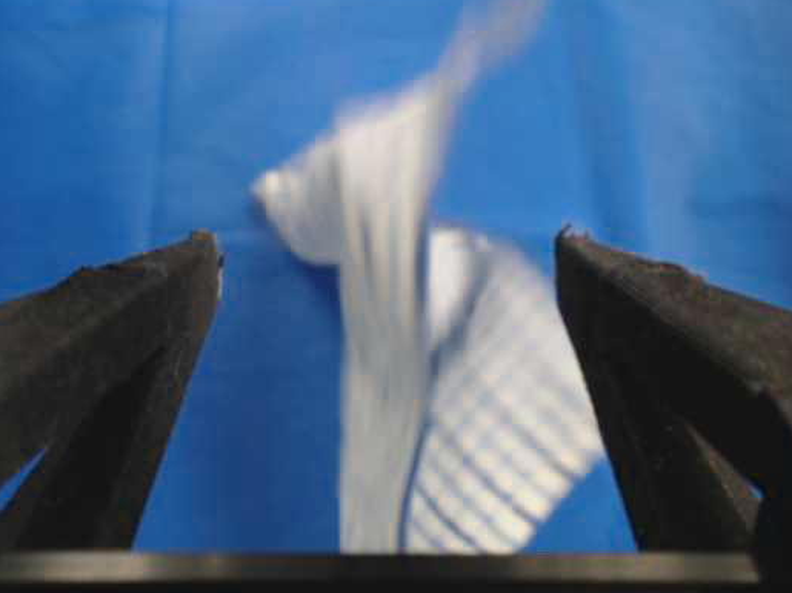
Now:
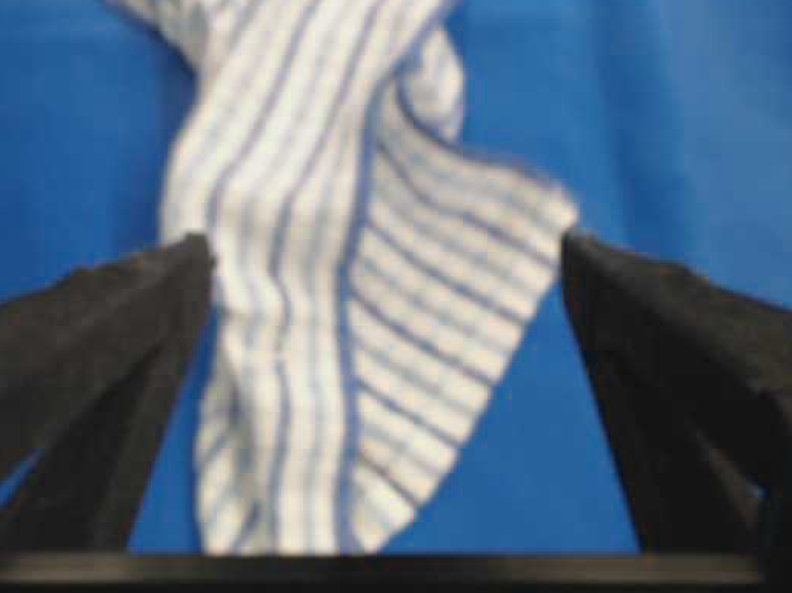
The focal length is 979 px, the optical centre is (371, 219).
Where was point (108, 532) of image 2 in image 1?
on the gripper
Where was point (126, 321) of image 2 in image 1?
on the gripper
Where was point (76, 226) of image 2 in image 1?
[230, 382]
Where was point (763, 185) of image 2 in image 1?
hidden
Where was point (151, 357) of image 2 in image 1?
on the gripper
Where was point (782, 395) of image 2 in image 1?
on the gripper
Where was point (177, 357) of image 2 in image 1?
on the gripper
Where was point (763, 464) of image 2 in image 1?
on the gripper
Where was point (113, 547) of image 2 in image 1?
on the gripper
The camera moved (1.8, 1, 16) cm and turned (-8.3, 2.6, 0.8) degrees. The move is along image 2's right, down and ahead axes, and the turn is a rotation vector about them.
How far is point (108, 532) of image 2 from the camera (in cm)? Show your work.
Same point in image 1: it moves with the camera, so can't triangulate
Depth by eye ~ 12.6 cm
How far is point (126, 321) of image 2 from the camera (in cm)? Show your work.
Same point in image 1: it moves with the camera, so can't triangulate
Depth by eye ~ 12.7 cm
